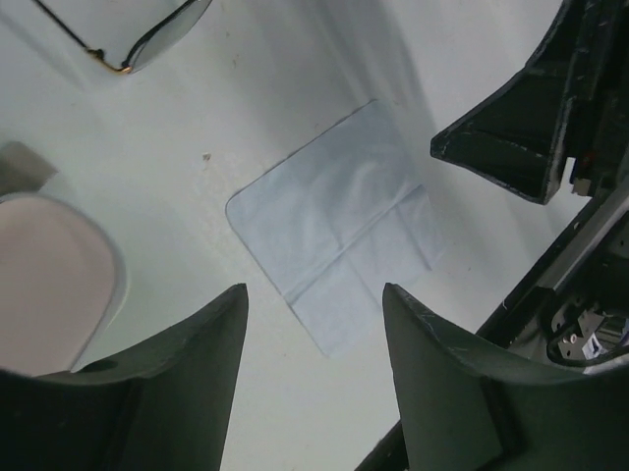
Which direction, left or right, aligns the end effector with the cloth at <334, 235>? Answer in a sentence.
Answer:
To grasp the cloth at <334, 235>, the jaws have to slide right.
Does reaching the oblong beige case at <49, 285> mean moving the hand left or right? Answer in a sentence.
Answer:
From the hand's current position, the oblong beige case at <49, 285> is to the left.
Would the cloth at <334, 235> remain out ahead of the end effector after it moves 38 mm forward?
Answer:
yes
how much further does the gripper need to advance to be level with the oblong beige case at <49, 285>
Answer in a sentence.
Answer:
The remaining forward travel before the fingers are even with the oblong beige case at <49, 285> is 2.0 cm.
